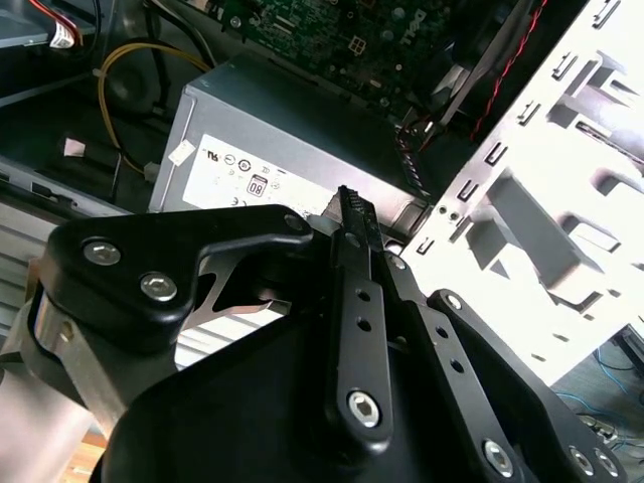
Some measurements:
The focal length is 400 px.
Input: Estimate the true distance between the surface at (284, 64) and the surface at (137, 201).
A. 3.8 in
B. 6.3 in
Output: B
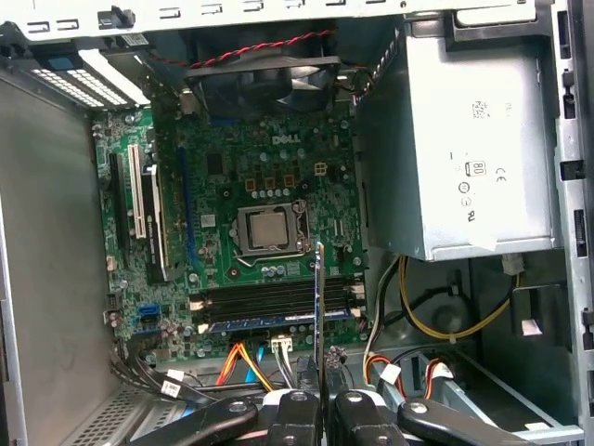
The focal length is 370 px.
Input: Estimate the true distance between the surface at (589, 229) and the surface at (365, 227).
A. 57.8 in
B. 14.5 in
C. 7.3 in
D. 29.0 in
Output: C
